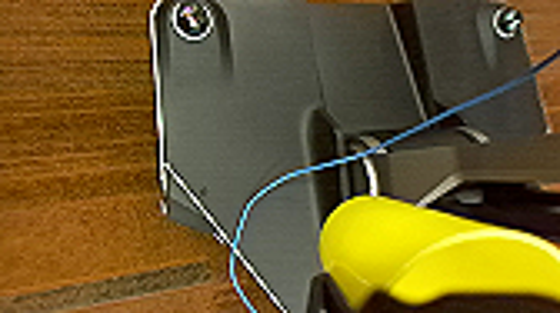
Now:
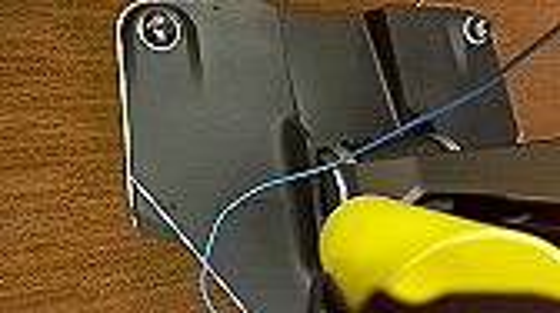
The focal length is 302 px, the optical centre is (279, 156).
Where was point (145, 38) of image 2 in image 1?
[178, 28]
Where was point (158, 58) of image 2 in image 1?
[190, 48]
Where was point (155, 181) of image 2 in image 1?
[187, 168]
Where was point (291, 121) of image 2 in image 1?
[319, 111]
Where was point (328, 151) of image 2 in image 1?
[358, 141]
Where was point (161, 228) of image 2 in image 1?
[193, 214]
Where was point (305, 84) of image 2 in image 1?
[331, 76]
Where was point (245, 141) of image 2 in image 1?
[273, 130]
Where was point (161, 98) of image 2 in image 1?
[194, 87]
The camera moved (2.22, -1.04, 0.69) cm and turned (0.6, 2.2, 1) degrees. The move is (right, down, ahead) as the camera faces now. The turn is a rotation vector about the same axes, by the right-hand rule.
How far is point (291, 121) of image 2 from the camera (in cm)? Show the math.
Same point in image 1: (319, 111)
Lens distortion: small
Without the rotation = (319, 111) rotated by (-0.6, -2.2, -1) degrees = (306, 114)
Disparity in x = 306 - 291 = 15 px
Pixels from centre = 306 - 279 = 27 px
Depth = (focal length * move right - pixels from centre * move ahead) / disparity = (302 * 2.22 - 27 * 0.69) / 15 = (670.44 - 18.63) / 15 = 651.81 / 15 = 43.5 cm
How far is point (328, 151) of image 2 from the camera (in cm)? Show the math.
Same point in image 1: (358, 141)
Lens distortion: small
Without the rotation = (358, 141) rotated by (-0.6, -2.2, -1) degrees = (345, 143)
Disparity in x = 345 - 328 = 17 px
Pixels from centre = 345 - 279 = 66 px
Depth = (focal length * move right - pixels from centre * move ahead) / disparity = (302 * 2.22 - 66 * 0.69) / 17 = (670.44 - 45.54) / 17 = 624.9 / 17 = 36.8 cm
